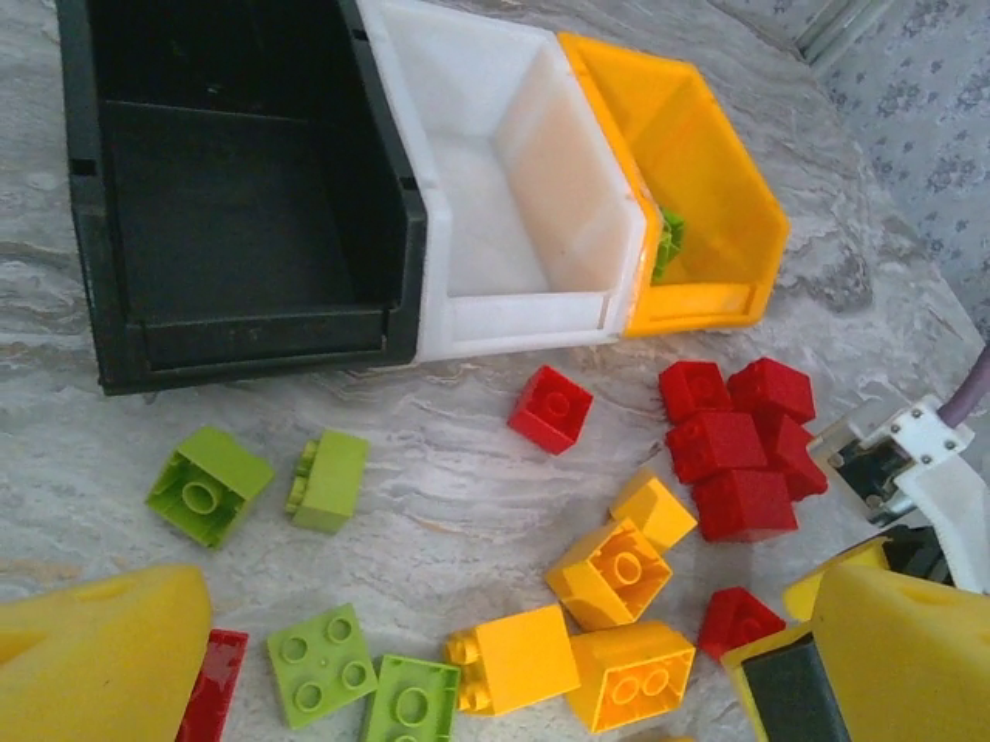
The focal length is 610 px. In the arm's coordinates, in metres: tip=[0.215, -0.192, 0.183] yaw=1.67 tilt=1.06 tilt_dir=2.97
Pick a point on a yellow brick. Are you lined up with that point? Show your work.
Yellow brick: pixel (514, 660)
Where the gripper would land, going straight down: (323, 679)
Gap right in the picture ≈ 0.067 m
Gap up in the picture ≈ 0.008 m
Picture right, in the arm's axes = (cos(yaw), sin(yaw)) = (cos(1.67), sin(1.67)) = (-0.099, 0.995)
Picture up, in the arm's axes = (-sin(yaw), cos(yaw)) = (-0.995, -0.099)
Move = gap right * picture right + gap up * picture up = 0.067 * (-0.099, 0.995) + 0.008 * (-0.995, -0.099) = (-0.015, 0.066) m
Goal = tip + move = (0.215, -0.192) + (-0.015, 0.066) = (0.200, -0.126) m
Distance to move = sqrt((-0.015)^2 + 0.066^2) = 0.068 m
Lined up (within 0.02 m)? 0.068 >= 0.02, so no
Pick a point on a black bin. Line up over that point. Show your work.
Black bin: pixel (249, 212)
Where the gripper would land, going straight down: (323, 679)
Gap right in the picture ≈ -0.068 m
Gap up in the picture ≈ 0.207 m
Picture right, in the arm's axes = (cos(yaw), sin(yaw)) = (cos(1.67), sin(1.67)) = (-0.099, 0.995)
Picture up, in the arm's axes = (-sin(yaw), cos(yaw)) = (-0.995, -0.099)
Move = gap right * picture right + gap up * picture up = -0.068 * (-0.099, 0.995) + 0.207 * (-0.995, -0.099) = (-0.199, -0.088) m
Goal = tip + move = (0.215, -0.192) + (-0.199, -0.088) = (0.016, -0.280) m
Distance to move = sqrt((-0.199)^2 + (-0.088)^2) = 0.218 m
Lined up already (within 0.02 m)? 0.218 >= 0.02, so no
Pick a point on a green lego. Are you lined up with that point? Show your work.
Green lego: pixel (208, 486)
Where the gripper would land, going straight down: (323, 679)
Gap right in the picture ≈ -0.052 m
Gap up in the picture ≈ 0.057 m
Picture right, in the arm's axes = (cos(yaw), sin(yaw)) = (cos(1.67), sin(1.67)) = (-0.099, 0.995)
Picture up, in the arm's axes = (-sin(yaw), cos(yaw)) = (-0.995, -0.099)
Move = gap right * picture right + gap up * picture up = -0.052 * (-0.099, 0.995) + 0.057 * (-0.995, -0.099) = (-0.052, -0.057) m
Goal = tip + move = (0.215, -0.192) + (-0.052, -0.057) = (0.163, -0.249) m
Distance to move = sqrt((-0.052)^2 + (-0.057)^2) = 0.077 m
Lined up (within 0.02 m)? 0.077 >= 0.02, so no
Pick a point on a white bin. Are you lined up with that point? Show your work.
White bin: pixel (537, 224)
Where the gripper would land, going straight down: (323, 679)
Gap right in the picture ≈ 0.091 m
Gap up in the picture ≈ 0.256 m
Picture right, in the arm's axes = (cos(yaw), sin(yaw)) = (cos(1.67), sin(1.67)) = (-0.099, 0.995)
Picture up, in the arm's axes = (-sin(yaw), cos(yaw)) = (-0.995, -0.099)
Move = gap right * picture right + gap up * picture up = 0.091 * (-0.099, 0.995) + 0.256 * (-0.995, -0.099) = (-0.264, 0.065) m
Goal = tip + move = (0.215, -0.192) + (-0.264, 0.065) = (-0.049, -0.127) m
Distance to move = sqrt((-0.264)^2 + 0.065^2) = 0.272 m
Lined up (within 0.02 m)? 0.272 >= 0.02, so no
